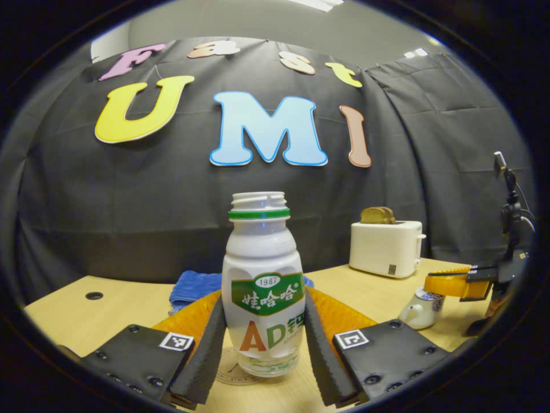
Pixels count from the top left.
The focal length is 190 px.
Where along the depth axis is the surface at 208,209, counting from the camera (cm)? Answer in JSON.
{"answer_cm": 48.7}
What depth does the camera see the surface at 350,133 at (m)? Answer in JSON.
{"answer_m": 0.636}
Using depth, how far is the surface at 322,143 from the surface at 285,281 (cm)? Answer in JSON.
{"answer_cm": 60.0}
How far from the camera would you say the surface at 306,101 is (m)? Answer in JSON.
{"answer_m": 0.572}
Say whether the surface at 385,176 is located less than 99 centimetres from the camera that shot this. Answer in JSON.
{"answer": true}
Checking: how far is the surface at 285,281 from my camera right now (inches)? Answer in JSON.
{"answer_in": 3.7}
